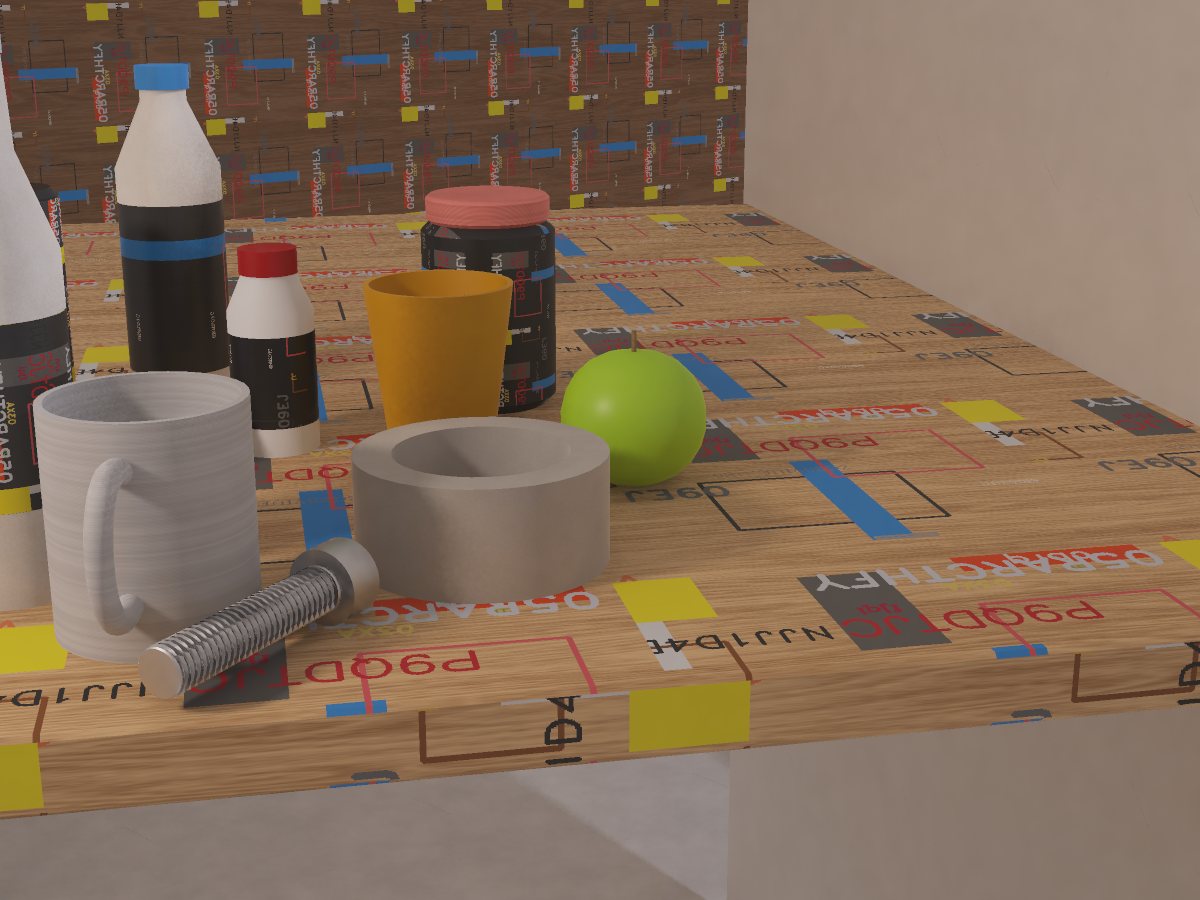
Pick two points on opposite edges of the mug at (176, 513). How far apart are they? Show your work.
Actual span ≈ 7.7 cm
Edges: (44, 526), (256, 506)
Apparent span = sqrt((256 - 44)^2 + (526 - 506)^2) = 213 px
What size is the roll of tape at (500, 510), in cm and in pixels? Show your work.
Actual span ≈ 10.6 cm
Edges: (353, 510), (609, 510)
Apparent span = 609 - 353 = 256 px
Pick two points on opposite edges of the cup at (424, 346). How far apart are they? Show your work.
Actual span ≈ 6.7 cm
Edges: (374, 353), (506, 337)
Apparent span = sqrt((506 - 374)^2 + (353 - 337)^2) = 133 px
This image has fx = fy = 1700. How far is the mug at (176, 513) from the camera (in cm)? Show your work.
Depth = focal length * actual span / apparent span = 1700 * 7.7 / 213 = 61.5 cm
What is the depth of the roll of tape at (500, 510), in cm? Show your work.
Depth = focal length * actual span / apparent span = 1700 * 10.6 / 256 = 70.4 cm
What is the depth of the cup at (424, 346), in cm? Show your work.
Depth = focal length * actual span / apparent span = 1700 * 6.7 / 133 = 85.6 cm
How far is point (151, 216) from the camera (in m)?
0.958
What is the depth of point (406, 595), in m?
0.689
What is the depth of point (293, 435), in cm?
87.8
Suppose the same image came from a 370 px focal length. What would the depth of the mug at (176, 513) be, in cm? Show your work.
Depth = focal length * actual span / apparent span = 370 * 7.7 / 213 = 13.4 cm
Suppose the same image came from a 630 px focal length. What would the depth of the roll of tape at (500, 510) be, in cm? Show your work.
Depth = focal length * actual span / apparent span = 630 * 10.6 / 256 = 26.1 cm
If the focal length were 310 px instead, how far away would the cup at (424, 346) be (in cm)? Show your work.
Depth = focal length * actual span / apparent span = 310 * 6.7 / 133 = 15.6 cm
